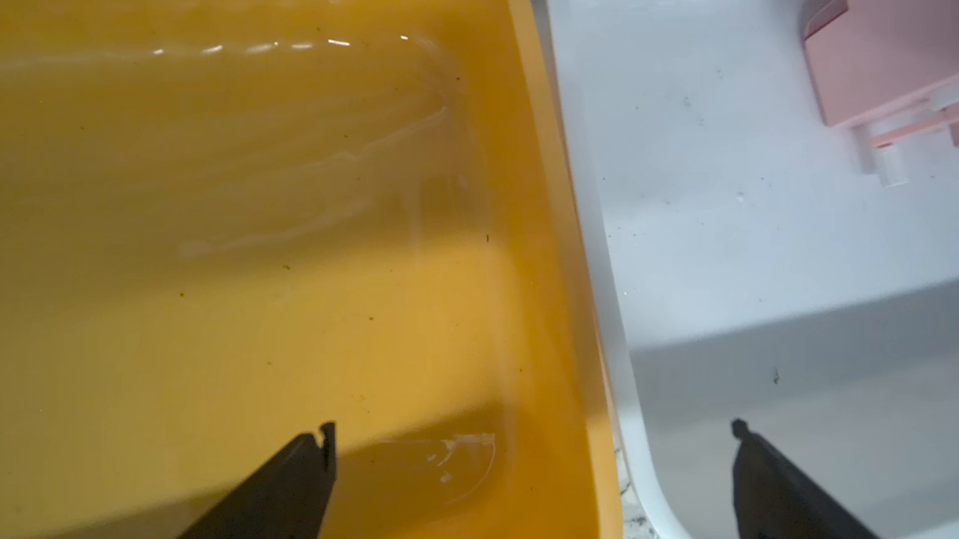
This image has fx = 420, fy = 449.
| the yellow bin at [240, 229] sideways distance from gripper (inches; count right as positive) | -4.6 |
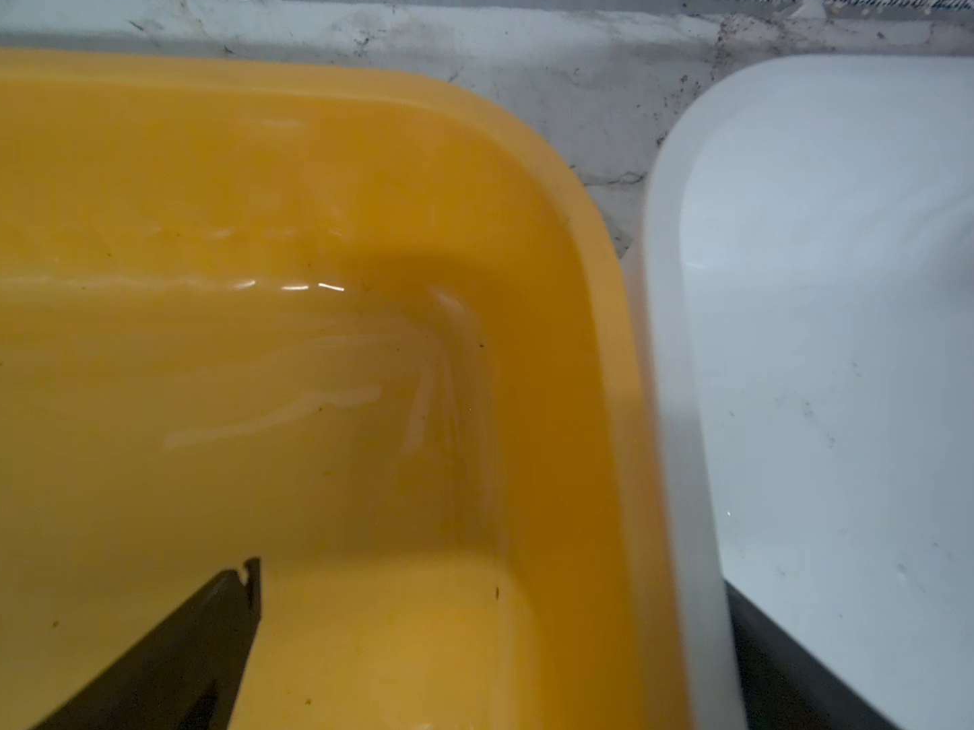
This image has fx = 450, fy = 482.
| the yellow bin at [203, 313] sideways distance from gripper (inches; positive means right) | -3.3 |
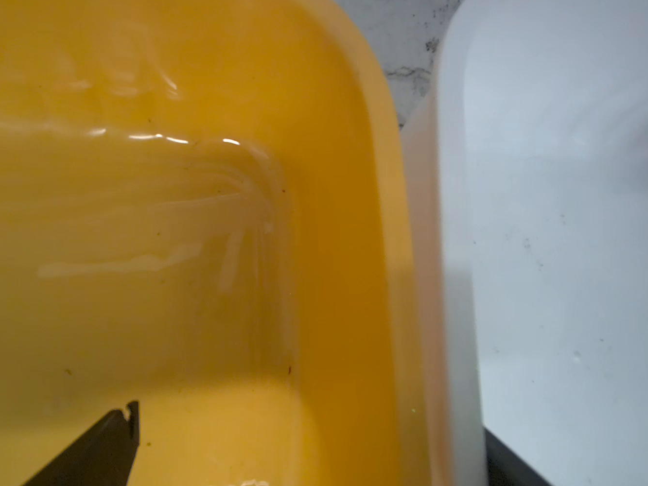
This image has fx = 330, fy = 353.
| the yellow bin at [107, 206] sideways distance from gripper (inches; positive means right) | -2.8 |
